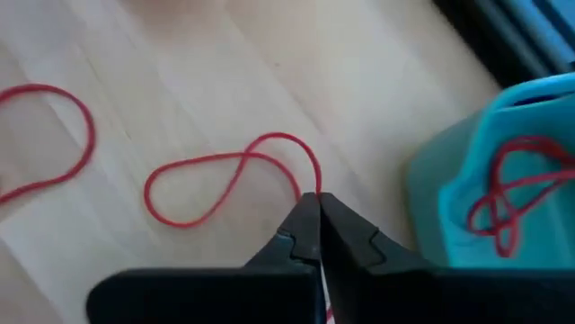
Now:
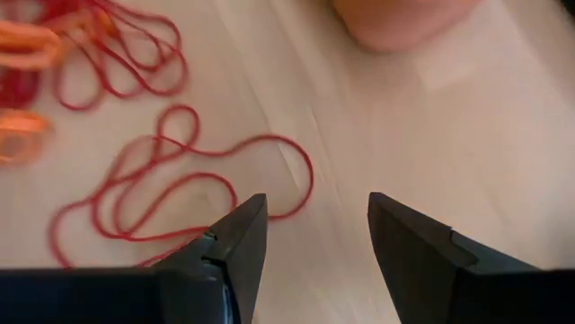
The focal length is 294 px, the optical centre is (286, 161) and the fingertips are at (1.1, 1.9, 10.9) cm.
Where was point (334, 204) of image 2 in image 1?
[127, 152]
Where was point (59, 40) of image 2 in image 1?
out of view
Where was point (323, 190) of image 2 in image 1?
[111, 136]
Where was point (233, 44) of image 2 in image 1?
out of view
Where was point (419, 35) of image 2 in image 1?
out of view
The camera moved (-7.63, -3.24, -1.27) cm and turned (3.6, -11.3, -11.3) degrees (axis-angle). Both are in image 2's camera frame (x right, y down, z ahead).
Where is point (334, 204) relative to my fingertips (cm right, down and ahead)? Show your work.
Match in image 1: (127, 152)
Lens distortion: small
With the camera's turn undone = (127, 152) rotated by (-3.6, 11.3, 11.3) degrees = (198, 147)
Shift in x = 198 - 334 = -136 px
Pixels from centre = 198 - 286 = -88 px
Depth = (focal length * move right - pixels from centre * move ahead) / shift = (294 * (-7.63) - (-88) * (-1.27)) / (-136) = (-2243.22 - 111.76) / (-136) = -2354.98 / (-136) = 17.3 cm
Right of the camera = (x - centre x) * depth / focal length = (334 - 286) * 17.3 / 294 = 2.8 cm
Down from the camera = (y - centre y) * depth / focal length = (204 - 161) * 17.3 / 294 = 2.5 cm
From the fingertips = (right, down, depth) - fingertips = (2.8, 2.5, 17.3) - (1.1, 1.9, 10.9) = (1.7, 0.6, 6.4) cm
Would the fingertips close on that exact spot? no
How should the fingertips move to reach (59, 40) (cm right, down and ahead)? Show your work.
Match in image 1: out of view, so can't triangulate
Depth: about 17.4 cm
Right of the camera: about -13.6 cm
Down from the camera: about -7.2 cm
From the fingertips = (right, down, depth) - fingertips = (-13.6, -7.2, 17.4) - (1.1, 1.9, 10.9) = (-14.7, -9.1, 6.5) cm
Would the fingertips close on that exact spot? no
